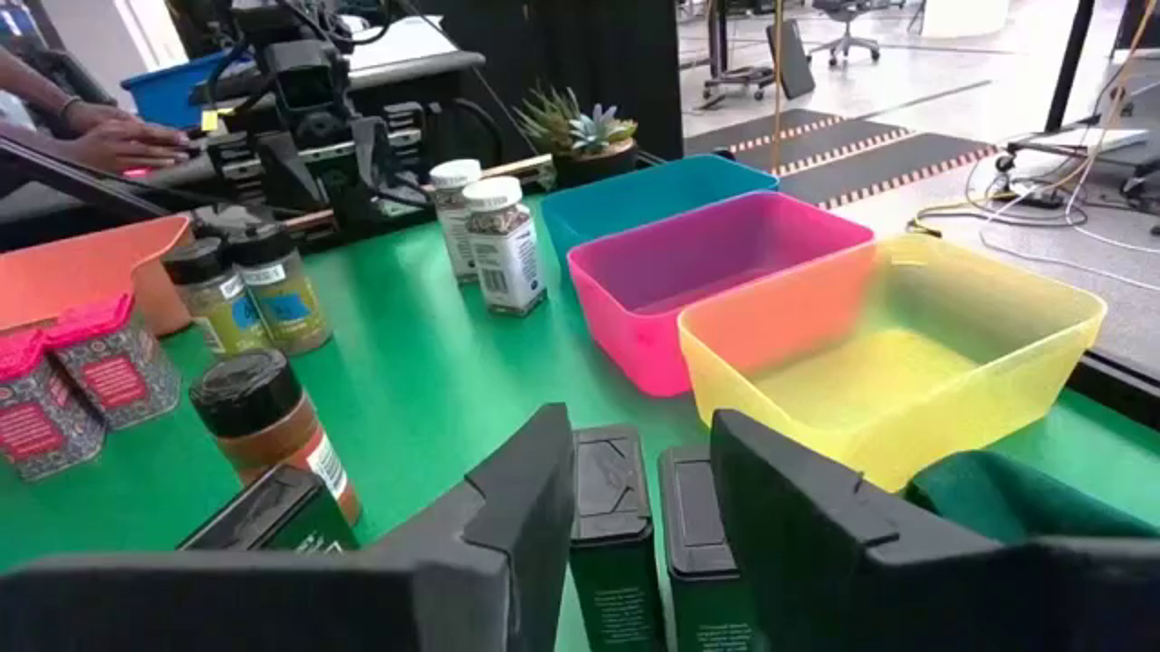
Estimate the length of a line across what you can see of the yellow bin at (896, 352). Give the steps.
Actual size ≈ 18.4 cm
Edges: (718, 295), (1046, 412)
Size in pixels = √((1046 − 718)² + (412 − 295)²) = 348 px
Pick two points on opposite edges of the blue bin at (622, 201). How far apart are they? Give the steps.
Actual size ≈ 19.1 cm
Edges: (551, 238), (733, 163)
Size in pixels = √((733 − 551)² + (238 − 163)²) = 197 px
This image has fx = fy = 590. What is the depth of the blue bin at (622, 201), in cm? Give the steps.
Depth = focal length × actual size ÷ size in pixels = 590 × 19.1 ÷ 197 = 57.2 cm
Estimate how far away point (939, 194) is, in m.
2.765
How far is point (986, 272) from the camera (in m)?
0.342
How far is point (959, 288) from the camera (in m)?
0.360
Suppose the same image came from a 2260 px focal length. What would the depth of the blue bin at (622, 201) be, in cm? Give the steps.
Depth = focal length × actual size ÷ size in pixels = 2260 × 19.1 ÷ 197 = 219.1 cm
